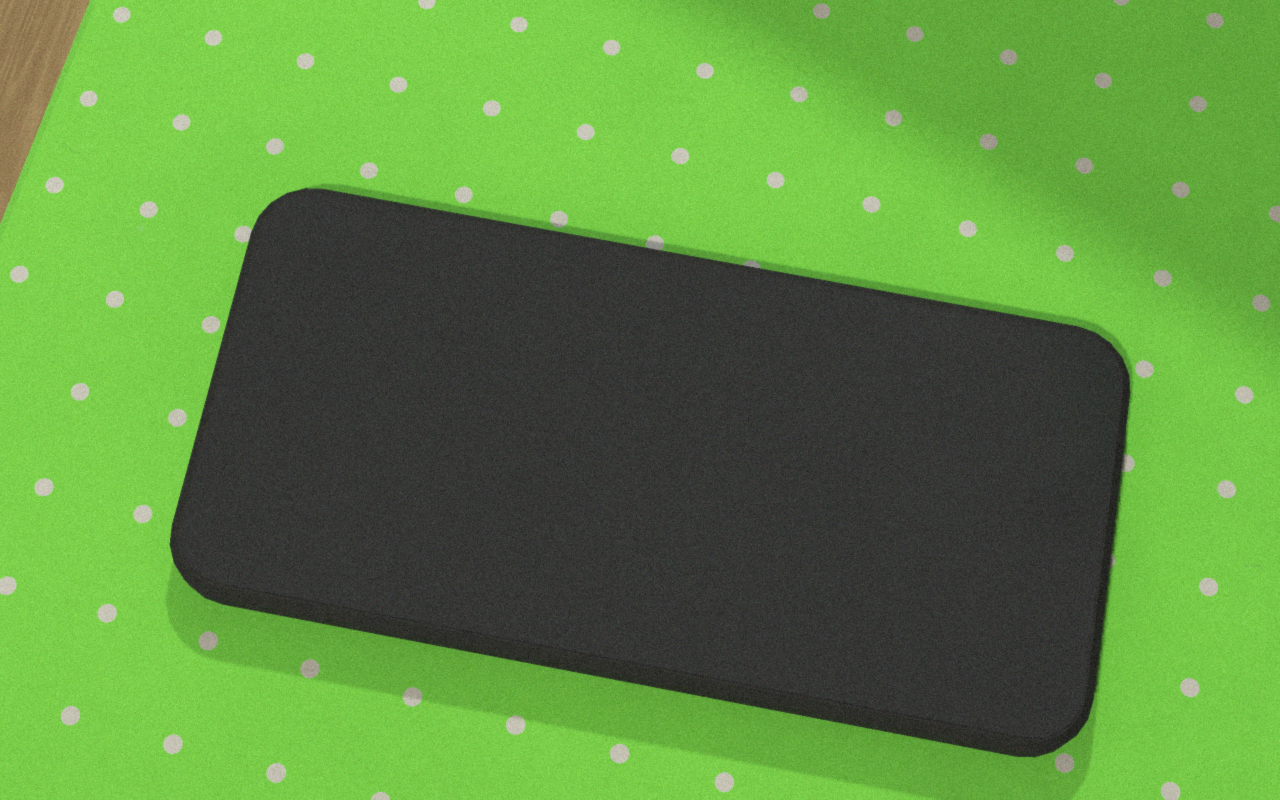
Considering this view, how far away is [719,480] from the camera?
12.32 inches

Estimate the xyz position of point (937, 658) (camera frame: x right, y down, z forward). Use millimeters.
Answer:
(45, 39, 305)

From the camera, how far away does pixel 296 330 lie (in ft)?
1.05

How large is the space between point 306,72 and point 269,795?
0.12 m

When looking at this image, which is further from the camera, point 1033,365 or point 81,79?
point 81,79

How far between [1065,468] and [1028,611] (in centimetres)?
2.4

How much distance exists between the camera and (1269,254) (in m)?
0.34

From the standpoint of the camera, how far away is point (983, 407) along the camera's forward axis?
12.49 inches

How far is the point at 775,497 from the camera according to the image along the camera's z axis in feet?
1.02

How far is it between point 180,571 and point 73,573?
0.064 feet

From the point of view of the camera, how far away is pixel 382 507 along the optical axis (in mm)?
311

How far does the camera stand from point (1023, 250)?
0.34m

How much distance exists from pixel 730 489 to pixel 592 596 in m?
0.03

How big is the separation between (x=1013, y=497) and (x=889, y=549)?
0.070 ft

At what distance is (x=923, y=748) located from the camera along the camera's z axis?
1.013 ft

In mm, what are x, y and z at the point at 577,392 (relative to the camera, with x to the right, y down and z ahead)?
(-10, -1, 317)

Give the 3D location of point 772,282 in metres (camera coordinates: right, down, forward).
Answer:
(0.021, -0.019, 0.323)

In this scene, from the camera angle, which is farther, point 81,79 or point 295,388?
point 81,79

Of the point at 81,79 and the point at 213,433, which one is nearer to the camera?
the point at 213,433

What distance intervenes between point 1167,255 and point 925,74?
5.1cm

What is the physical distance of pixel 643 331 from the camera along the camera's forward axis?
0.32m
